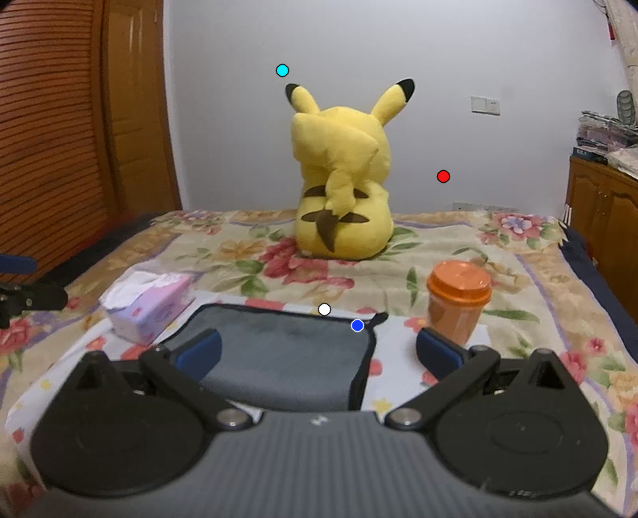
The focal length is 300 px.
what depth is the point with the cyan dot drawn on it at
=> 139.8 centimeters
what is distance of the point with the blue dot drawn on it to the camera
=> 44.0 centimeters
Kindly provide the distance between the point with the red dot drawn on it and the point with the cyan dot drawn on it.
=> 108.2 centimeters
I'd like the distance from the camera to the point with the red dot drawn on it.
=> 148.1 centimeters
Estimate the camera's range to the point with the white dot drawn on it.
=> 50.1 centimeters
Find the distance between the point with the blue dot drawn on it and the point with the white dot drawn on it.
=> 8.0 centimeters
